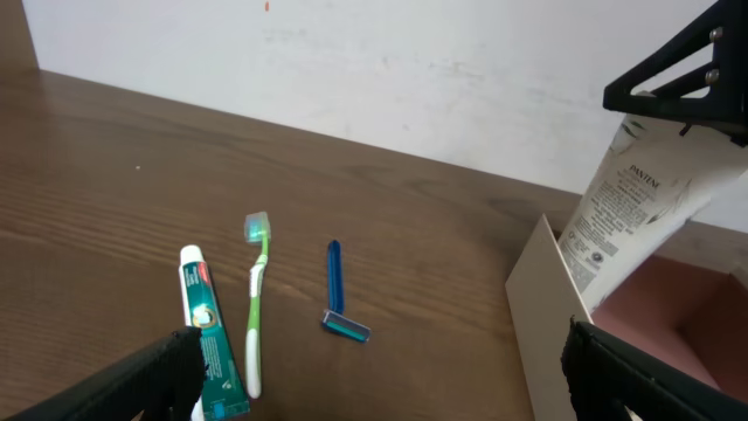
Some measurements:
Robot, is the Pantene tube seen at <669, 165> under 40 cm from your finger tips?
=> yes
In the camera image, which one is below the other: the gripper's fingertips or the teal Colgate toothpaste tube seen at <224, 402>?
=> the teal Colgate toothpaste tube seen at <224, 402>
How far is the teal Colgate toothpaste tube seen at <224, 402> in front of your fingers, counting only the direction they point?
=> around 8.5 cm
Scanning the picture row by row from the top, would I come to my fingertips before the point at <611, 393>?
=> yes
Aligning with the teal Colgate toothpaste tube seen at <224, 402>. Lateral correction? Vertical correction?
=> left by 9.3 cm, down by 13.5 cm
